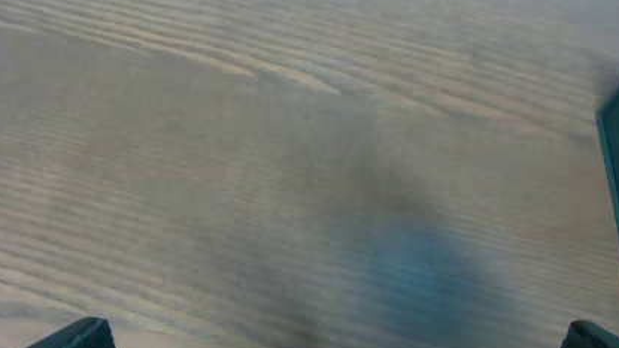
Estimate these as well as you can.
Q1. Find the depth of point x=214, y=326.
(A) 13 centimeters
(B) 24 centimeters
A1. B

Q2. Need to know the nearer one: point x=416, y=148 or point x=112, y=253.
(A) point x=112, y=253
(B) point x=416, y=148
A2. A

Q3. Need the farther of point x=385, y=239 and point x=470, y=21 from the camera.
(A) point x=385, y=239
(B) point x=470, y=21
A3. B

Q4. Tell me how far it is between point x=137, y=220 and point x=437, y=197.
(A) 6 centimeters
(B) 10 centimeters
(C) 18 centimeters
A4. C

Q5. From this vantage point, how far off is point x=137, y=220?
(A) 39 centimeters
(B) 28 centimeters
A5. B

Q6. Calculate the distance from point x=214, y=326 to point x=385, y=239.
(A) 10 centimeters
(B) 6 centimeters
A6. A

